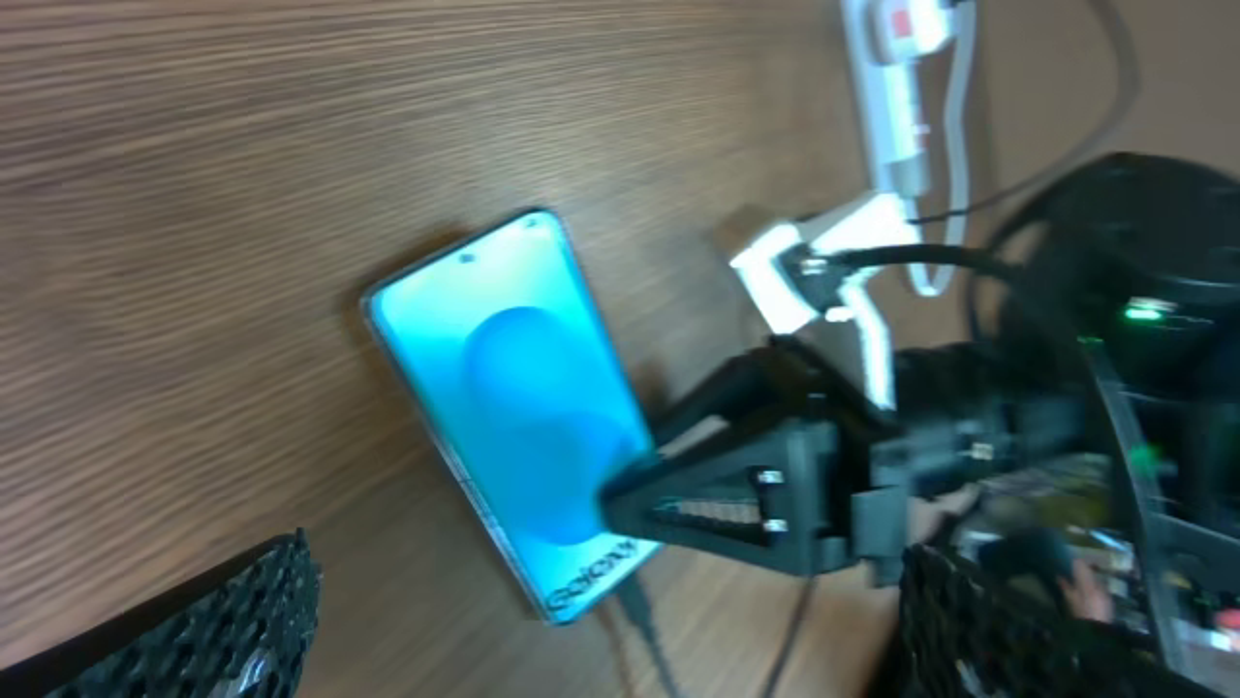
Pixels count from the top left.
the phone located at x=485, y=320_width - 6.9 cm
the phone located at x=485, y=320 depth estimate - 20.1 cm
